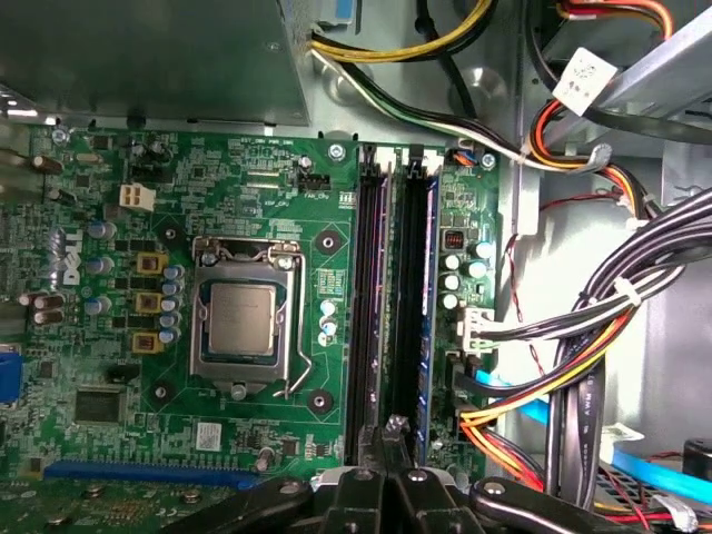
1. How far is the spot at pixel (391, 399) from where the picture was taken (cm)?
about 20 centimeters
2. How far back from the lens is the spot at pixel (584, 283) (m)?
about 0.23 meters
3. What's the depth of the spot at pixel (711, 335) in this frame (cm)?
about 23 centimeters
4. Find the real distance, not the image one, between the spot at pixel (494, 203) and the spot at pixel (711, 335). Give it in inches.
about 5 inches
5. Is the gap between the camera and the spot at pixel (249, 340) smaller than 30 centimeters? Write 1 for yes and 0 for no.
1
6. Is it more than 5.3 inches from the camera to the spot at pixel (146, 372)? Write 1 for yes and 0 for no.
1
